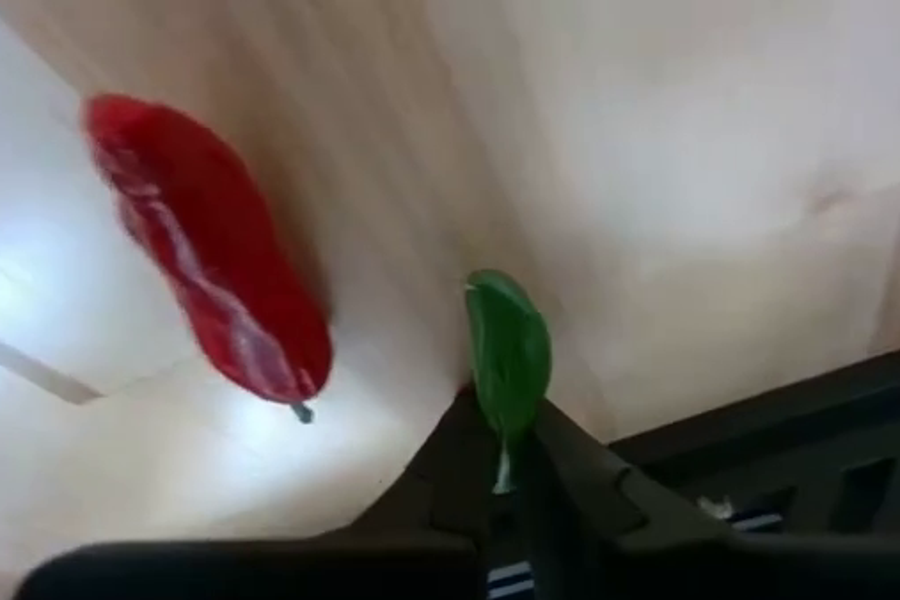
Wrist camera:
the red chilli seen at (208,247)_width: 0.5 inches
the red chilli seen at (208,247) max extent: 1.6 inches
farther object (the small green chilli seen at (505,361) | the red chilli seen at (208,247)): The small green chilli
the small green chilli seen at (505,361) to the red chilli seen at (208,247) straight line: 1.7 inches
